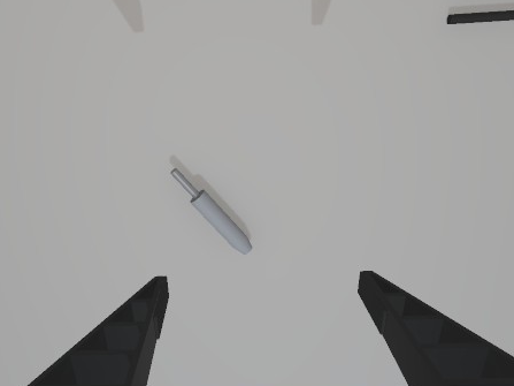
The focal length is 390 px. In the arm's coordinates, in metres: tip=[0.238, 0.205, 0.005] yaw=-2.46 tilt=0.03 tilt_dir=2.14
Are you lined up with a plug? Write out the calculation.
Plug: pixel (215, 216)
Going straight down, the gripper lands at: (250, 195)
Offset right in the image ≈ -0.017 m
Offset up in the image ≈ -0.007 m
Image right, in the arm's axes = (cos(yaw), sin(yaw)) = (cos(-2.46), sin(-2.46)) = (-0.777, -0.630)
Image up, in the arm's axes = (-sin(yaw), cos(yaw)) = (0.630, -0.777)
Move = offset right × image right + offset up × image up = -0.017 × (-0.777, -0.630) + (-0.007) × (0.630, -0.777) = (0.009, 0.016) m
Target = tip + move = (0.238, 0.205) + (0.009, 0.016) = (0.247, 0.221) m
Length of the move = √(0.009² + 0.016²) = 0.018 m
Lined up (within 0.02 m)? 0.018 < 0.02, so yes
